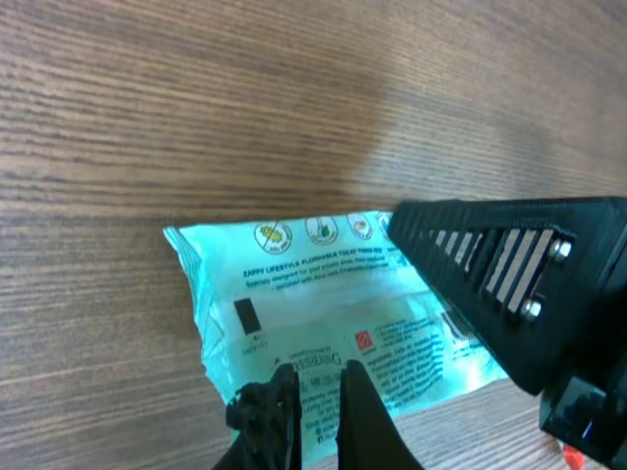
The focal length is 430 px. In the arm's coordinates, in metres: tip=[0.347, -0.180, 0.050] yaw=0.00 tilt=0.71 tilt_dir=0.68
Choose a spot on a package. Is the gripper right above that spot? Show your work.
Package: pixel (315, 299)
Where the gripper would land: (247, 343)
Offset right in the picture: about 0.027 m
Offset up in the picture: about 0.010 m
Picture right, in the arm's axes = (cos(yaw), sin(yaw)) = (cos(0.00), sin(0.00)) = (1.000, 0.000)
Picture up, in the arm's axes = (-sin(yaw), cos(yaw)) = (0.000, 1.000)
Move = offset right * picture right + offset up * picture up = 0.027 * (1.000, 0.000) + 0.010 * (0.000, 1.000) = (0.027, 0.010) m
New position = tip + move = (0.347, -0.180) + (0.027, 0.010) = (0.374, -0.170) m
Distance to move = sqrt(0.027^2 + 0.010^2) = 0.029 m
Lined up (within 0.02 m)? 0.029 >= 0.02, so no
